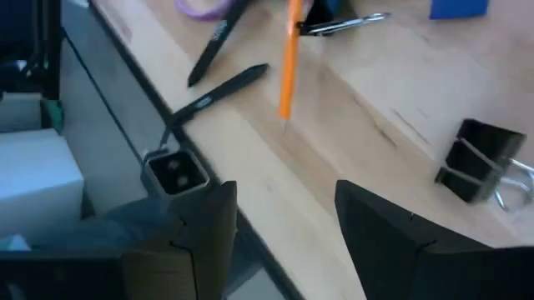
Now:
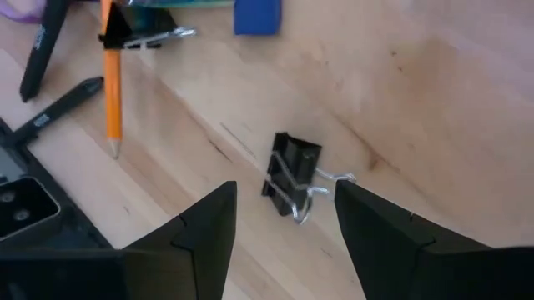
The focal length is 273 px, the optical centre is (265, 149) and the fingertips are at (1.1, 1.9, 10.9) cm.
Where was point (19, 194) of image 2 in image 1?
[180, 164]
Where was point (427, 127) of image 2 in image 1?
out of view
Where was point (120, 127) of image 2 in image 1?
[289, 108]
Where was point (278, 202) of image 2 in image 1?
[460, 191]
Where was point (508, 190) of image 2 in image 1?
out of view
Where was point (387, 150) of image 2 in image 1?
out of view
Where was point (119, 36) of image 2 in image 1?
[311, 23]
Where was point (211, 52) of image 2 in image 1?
[391, 38]
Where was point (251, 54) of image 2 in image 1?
[441, 38]
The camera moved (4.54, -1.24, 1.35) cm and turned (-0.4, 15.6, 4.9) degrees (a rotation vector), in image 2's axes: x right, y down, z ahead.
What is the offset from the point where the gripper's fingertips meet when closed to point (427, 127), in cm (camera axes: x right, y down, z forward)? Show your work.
Match in image 1: out of view, so can't triangulate
Depth ≈ 9.9 cm
Right of the camera = (x - centre x) · depth / focal length = (427 - 265) · 9.9 / 273 = 5.9 cm
Down from the camera = (y - centre y) · depth / focal length = (127 - 149) · 9.9 / 273 = -0.8 cm
From the fingertips = (right, down, depth) - fingertips = (5.9, -0.8, 9.9) - (1.1, 1.9, 10.9) = (4.8, -2.7, -1.0) cm
Between the fingers? no
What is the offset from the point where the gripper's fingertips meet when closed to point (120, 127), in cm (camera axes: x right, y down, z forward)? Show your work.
Match in image 1: (289, 108)
Lens distortion: small
Corrected for the turn = (289, 108) rotated by (0.4, -15.6, -4.9) degrees = (210, 107)
Disparity in x = 210 - 120 = 90 px
Pixels from centre = 210 - 265 = -55 px
Depth = (focal length · move right - pixels from centre · move ahead) / disparity = (273 · 4.54 - (-55) · 1.35) / 90 = (1239.42 - (-74.25)) / 90 = 1313.67 / 90 = 14.6 cm
Right of the camera = (x - centre x) · depth / focal length = (120 - 265) · 14.6 / 273 = -7.8 cm
Down from the camera = (y - centre y) · depth / focal length = (127 - 149) · 14.6 / 273 = -1.2 cm
From the fingertips = (right, down, depth) - fingertips = (-7.8, -1.2, 14.6) - (1.1, 1.9, 10.9) = (-8.9, -3.1, 3.7) cm
Between the fingers? no
